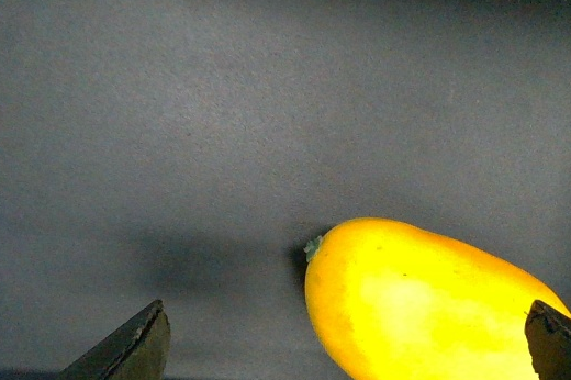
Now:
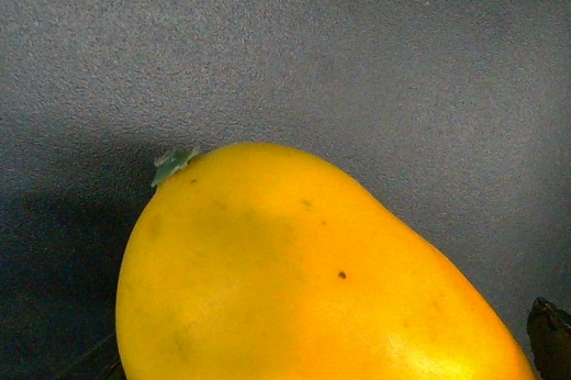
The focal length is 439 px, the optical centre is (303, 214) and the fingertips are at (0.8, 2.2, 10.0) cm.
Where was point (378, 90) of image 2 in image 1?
[454, 155]
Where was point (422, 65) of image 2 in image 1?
[480, 136]
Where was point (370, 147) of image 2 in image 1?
[454, 188]
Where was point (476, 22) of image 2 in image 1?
[510, 107]
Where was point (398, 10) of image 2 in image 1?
[461, 108]
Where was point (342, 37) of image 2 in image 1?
[430, 129]
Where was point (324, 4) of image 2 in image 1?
[417, 113]
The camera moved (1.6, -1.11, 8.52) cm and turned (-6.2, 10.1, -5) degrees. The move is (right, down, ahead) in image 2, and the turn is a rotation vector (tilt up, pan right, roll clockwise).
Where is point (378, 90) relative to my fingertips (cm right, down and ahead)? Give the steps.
Same point in image 1: (454, 155)
Lens distortion: small
With the camera's turn undone = (454, 155) rotated by (6.2, -10.1, 5) degrees = (380, 119)
Disparity in y = 119 - 90 = 29 px
Pixels from centre = 119 - 214 = -95 px
Depth = (focal length × move down - pixels from centre × move ahead) / disparity = (439 × (-1.11) - (-95) × 8.52) / 29 = (-487.29 - (-809.4)) / 29 = 322.11 / 29 = 11.1 cm
Right of the camera = (x - centre x) × depth / focal length = (378 - 303) × 11.1 / 439 = 1.9 cm
Down from the camera = (y - centre y) × depth / focal length = (90 - 214) × 11.1 / 439 = -3.1 cm
Offset = (right, down, depth) - fingertips = (1.9, -3.1, 11.1) - (0.8, 2.2, 10.0) = (1.1, -5.3, 1.1) cm
If I closed now, would that point be between the fingertips? no
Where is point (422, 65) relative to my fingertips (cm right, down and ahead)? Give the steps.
Same point in image 1: (480, 136)
Lens distortion: small
With the camera's turn undone = (480, 136) rotated by (6.2, -10.1, 5) degrees = (406, 104)
Disparity in y = 104 - 65 = 39 px
Pixels from centre = 104 - 214 = -110 px
Depth = (focal length × move down - pixels from centre × move ahead) / disparity = (439 × (-1.11) - (-110) × 8.52) / 39 = (-487.29 - (-937.2)) / 39 = 449.91 / 39 = 11.5 cm
Right of the camera = (x - centre x) × depth / focal length = (422 - 303) × 11.5 / 439 = 3.1 cm
Down from the camera = (y - centre y) × depth / focal length = (65 - 214) × 11.5 / 439 = -3.9 cm
Offset = (right, down, depth) - fingertips = (3.1, -3.9, 11.5) - (0.8, 2.2, 10.0) = (2.3, -6.1, 1.5) cm
If I closed now, would that point be between the fingertips? no
